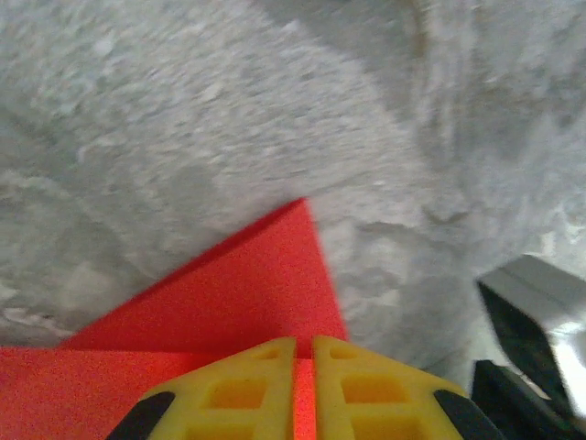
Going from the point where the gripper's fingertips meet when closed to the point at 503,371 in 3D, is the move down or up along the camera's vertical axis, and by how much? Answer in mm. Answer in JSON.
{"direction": "down", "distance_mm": 35}

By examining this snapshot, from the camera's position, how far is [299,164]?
102 millimetres

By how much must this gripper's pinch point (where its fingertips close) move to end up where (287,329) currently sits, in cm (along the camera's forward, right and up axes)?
(0.8, -0.4, 0.4)

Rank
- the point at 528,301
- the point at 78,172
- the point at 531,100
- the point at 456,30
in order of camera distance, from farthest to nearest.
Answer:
the point at 531,100 > the point at 456,30 > the point at 528,301 > the point at 78,172

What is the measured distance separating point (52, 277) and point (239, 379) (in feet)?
0.134

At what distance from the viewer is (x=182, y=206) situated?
82 millimetres

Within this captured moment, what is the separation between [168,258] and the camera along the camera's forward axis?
0.082 m

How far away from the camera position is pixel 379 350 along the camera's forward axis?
0.467 ft

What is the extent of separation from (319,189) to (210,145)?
1.47 inches

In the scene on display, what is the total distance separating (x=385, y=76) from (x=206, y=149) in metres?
0.070

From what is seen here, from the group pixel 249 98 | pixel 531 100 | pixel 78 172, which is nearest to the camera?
pixel 78 172

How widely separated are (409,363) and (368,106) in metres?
0.113

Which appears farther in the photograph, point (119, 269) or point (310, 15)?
point (310, 15)

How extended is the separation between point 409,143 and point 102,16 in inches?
4.12

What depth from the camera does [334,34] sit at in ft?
0.339

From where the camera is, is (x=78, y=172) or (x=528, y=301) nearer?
(x=78, y=172)

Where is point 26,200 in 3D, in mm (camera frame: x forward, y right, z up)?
(63, -48, 4)

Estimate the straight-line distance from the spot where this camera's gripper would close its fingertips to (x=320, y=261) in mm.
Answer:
26

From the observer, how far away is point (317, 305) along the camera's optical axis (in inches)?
4.12

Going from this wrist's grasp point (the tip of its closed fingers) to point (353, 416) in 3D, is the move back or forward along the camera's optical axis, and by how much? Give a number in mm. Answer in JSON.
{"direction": "back", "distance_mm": 36}

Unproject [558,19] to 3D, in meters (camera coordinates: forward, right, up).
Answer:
(0.214, 0.156, 0.120)

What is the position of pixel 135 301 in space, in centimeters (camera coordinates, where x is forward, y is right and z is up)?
(7.7, -3.5, -1.7)

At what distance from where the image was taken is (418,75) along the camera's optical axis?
0.132m

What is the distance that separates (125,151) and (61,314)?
0.034 meters

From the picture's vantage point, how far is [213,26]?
80mm

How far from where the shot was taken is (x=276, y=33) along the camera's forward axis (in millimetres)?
91
